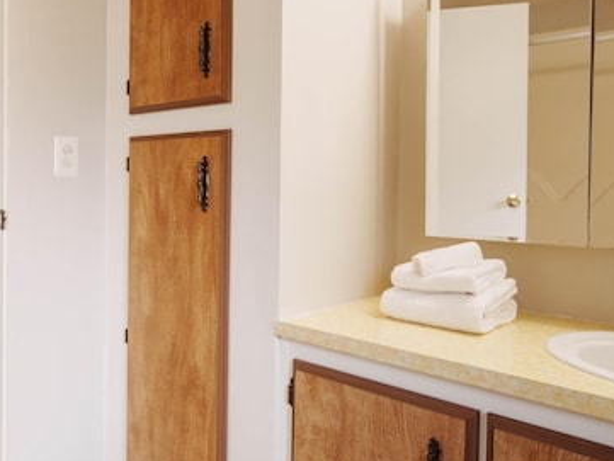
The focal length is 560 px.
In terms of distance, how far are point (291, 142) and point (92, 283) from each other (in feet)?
2.96

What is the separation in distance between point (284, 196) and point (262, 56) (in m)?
0.37

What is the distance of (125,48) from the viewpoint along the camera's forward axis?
69.1 inches

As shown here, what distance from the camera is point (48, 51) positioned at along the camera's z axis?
1.65 metres

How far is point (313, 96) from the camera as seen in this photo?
58.3 inches

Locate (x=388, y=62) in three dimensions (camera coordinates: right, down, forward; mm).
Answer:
(254, -536, 1770)

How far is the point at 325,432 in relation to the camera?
1.37 metres

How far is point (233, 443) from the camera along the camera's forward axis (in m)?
1.54

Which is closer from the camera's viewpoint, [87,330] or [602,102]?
[602,102]

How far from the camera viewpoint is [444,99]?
1.72 m

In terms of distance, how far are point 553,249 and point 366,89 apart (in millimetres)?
683

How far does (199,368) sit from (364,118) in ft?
2.88

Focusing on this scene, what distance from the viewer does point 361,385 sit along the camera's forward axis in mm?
1300

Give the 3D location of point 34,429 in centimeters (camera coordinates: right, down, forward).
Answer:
(-86, 63, 171)

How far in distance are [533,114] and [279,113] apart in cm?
71

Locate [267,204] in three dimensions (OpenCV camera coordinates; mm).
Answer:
(-103, -67, 1421)

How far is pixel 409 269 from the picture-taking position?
4.84 feet

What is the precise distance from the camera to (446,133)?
1.73 m

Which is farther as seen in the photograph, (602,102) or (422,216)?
(422,216)

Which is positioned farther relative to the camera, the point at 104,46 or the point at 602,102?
the point at 104,46

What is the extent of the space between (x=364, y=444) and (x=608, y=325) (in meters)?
0.71
